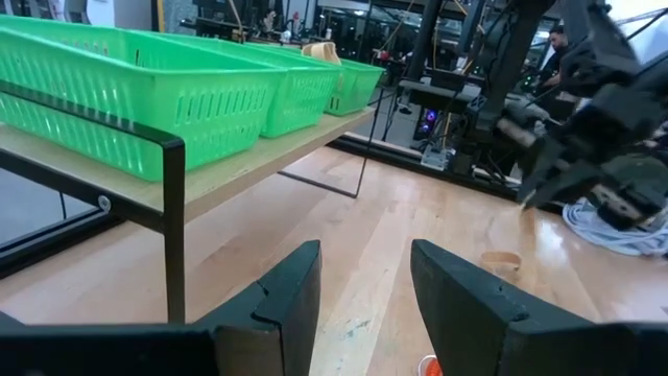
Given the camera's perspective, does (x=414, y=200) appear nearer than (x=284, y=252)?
No

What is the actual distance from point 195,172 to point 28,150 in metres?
0.08

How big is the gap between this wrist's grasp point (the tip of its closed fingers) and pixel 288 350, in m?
0.05

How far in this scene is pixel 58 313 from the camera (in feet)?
0.84

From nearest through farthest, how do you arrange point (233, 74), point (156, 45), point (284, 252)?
1. point (233, 74)
2. point (156, 45)
3. point (284, 252)

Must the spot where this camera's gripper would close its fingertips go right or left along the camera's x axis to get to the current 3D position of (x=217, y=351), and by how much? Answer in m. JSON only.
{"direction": "left", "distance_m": 0.023}

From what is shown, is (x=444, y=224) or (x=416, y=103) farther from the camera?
(x=416, y=103)

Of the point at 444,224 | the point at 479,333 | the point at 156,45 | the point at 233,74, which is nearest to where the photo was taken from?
the point at 479,333

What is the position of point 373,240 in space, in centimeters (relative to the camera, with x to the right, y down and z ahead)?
(4.6, 6.3, 43.3)

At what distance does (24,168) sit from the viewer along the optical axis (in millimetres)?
165

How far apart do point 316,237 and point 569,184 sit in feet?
0.92

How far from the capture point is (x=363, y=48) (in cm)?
419.7

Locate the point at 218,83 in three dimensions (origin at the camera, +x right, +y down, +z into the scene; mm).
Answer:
(-60, -55, 170)

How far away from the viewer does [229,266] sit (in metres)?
0.34

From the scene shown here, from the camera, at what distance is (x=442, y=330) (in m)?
0.08

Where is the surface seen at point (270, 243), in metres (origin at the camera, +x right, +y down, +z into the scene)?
(-0.076, 0.060, 0.388)

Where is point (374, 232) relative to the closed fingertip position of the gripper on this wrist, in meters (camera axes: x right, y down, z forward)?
(0.040, 0.035, 0.343)

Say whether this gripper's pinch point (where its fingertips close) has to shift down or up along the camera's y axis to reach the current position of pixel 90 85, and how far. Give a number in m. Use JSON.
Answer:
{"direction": "up", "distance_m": 0.066}

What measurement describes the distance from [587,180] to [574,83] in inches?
5.50

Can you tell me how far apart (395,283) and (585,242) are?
0.39m

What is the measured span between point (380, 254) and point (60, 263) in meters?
0.32

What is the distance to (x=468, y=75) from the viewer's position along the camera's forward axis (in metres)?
1.12

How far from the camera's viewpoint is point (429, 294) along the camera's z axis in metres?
0.09

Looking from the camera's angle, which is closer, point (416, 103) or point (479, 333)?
point (479, 333)

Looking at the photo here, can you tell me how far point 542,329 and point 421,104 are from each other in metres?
1.18

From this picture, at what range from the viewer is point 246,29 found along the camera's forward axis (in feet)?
11.05

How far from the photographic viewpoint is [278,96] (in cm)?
23.6
